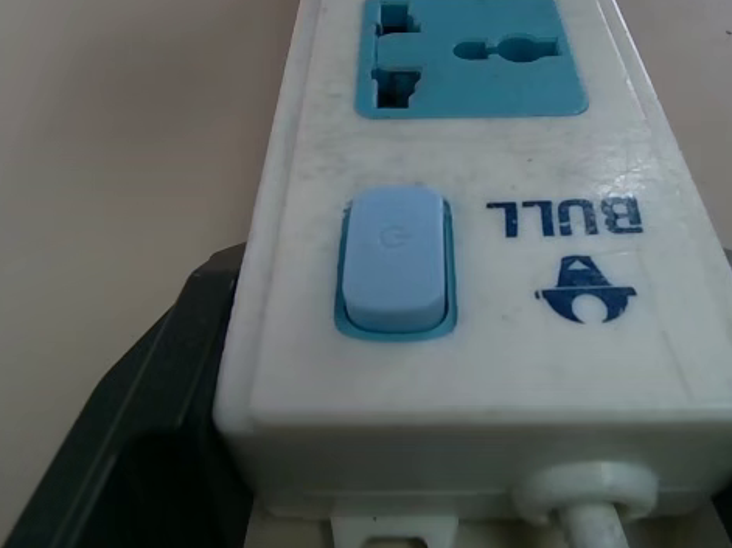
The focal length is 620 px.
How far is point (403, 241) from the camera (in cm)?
6.7
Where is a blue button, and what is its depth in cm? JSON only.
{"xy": [393, 283], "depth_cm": 6.3}
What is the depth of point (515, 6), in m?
0.102
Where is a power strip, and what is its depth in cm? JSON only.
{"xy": [490, 322], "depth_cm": 6.3}
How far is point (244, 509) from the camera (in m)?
0.069
